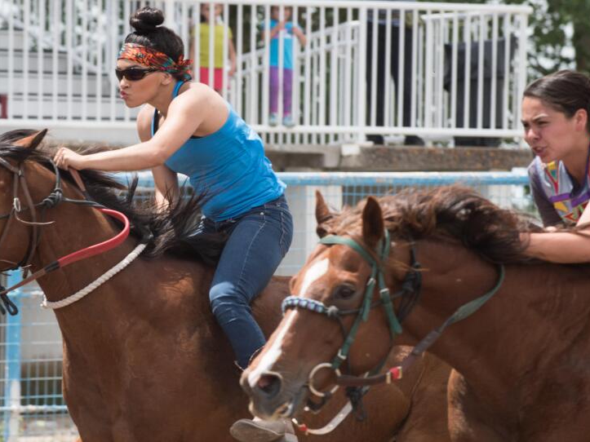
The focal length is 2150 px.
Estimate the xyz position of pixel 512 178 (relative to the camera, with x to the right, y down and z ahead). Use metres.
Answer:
(1.47, -0.29, 14.48)

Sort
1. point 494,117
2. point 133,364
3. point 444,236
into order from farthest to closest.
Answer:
point 494,117 > point 133,364 > point 444,236

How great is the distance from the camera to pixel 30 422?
14559 mm

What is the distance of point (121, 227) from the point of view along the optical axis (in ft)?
31.4

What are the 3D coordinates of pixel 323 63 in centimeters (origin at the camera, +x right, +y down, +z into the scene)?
(29, -161, 2192)

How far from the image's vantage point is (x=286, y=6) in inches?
879

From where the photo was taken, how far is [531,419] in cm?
763

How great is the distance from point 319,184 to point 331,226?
662 cm

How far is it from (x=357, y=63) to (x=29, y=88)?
3.32 metres

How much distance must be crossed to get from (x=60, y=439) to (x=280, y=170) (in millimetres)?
7851

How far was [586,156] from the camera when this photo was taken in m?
8.21

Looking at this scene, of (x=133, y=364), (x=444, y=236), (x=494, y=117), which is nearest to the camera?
(x=444, y=236)

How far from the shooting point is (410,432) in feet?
33.2

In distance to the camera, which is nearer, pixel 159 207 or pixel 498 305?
pixel 498 305

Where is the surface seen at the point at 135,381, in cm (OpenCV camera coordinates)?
(-66, 66, 888)

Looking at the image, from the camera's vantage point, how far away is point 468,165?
72.1ft

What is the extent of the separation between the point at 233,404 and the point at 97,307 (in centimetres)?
73

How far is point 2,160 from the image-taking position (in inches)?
352

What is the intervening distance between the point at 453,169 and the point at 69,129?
12.9 feet

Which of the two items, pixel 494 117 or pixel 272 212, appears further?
pixel 494 117

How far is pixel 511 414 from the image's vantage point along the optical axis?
7709 millimetres

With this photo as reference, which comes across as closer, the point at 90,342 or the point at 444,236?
the point at 444,236

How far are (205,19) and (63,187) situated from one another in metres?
12.7
